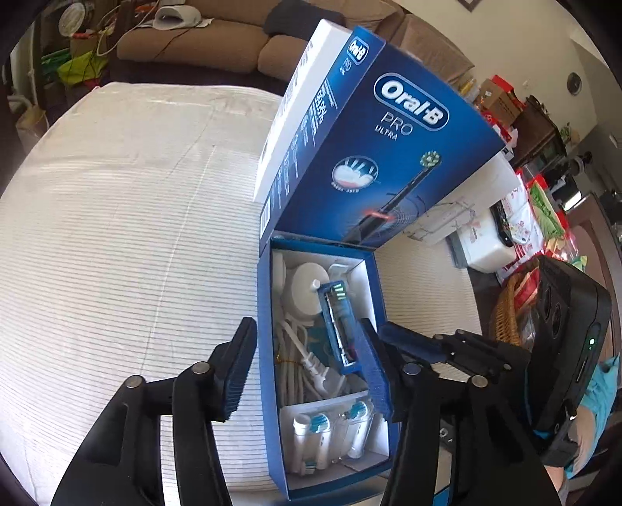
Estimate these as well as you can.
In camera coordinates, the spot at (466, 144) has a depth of 111 millimetres.
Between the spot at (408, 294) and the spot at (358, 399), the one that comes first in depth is the spot at (358, 399).
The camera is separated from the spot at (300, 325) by 214 millimetres.
